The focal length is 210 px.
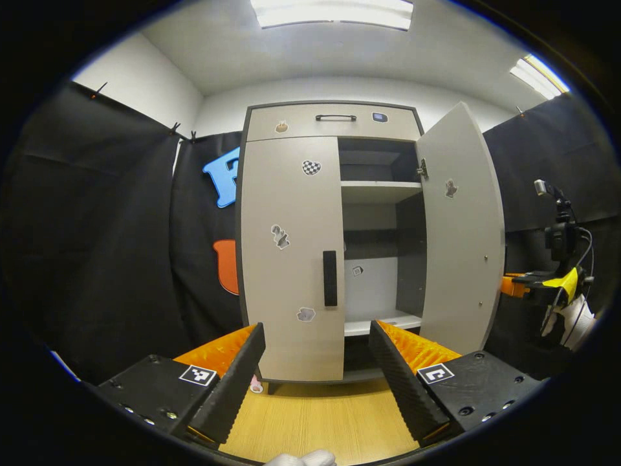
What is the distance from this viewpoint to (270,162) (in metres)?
0.48

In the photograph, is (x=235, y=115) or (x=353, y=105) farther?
(x=235, y=115)

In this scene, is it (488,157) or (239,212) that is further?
(239,212)

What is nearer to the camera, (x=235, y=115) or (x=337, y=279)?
(x=337, y=279)

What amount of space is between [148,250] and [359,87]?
1.87 metres

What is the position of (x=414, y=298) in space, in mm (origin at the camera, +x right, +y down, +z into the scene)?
(329, 234, 566)

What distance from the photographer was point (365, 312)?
704mm

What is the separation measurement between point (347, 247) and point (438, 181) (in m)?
0.41

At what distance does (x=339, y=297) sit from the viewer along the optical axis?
0.47 meters

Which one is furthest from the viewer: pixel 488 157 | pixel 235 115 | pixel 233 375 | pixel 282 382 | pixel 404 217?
pixel 235 115

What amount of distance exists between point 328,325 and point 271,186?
0.41m

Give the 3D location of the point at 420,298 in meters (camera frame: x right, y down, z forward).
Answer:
(0.327, 0.222, 0.531)

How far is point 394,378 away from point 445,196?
44.4 centimetres

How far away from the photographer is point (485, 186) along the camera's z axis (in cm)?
25.5

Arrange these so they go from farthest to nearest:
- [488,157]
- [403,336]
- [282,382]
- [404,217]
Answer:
[404,217] > [282,382] > [488,157] > [403,336]

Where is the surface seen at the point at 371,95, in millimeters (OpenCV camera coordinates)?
(453, -1211, 1216)

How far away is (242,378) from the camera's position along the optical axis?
0.264 ft

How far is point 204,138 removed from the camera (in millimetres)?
989

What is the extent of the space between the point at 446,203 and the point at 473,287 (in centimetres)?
21.6

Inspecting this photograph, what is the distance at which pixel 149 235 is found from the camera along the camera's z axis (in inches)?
29.72

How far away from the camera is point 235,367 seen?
0.08 m

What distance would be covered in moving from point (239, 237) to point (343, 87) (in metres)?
1.59

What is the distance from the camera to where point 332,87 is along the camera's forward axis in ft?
4.11
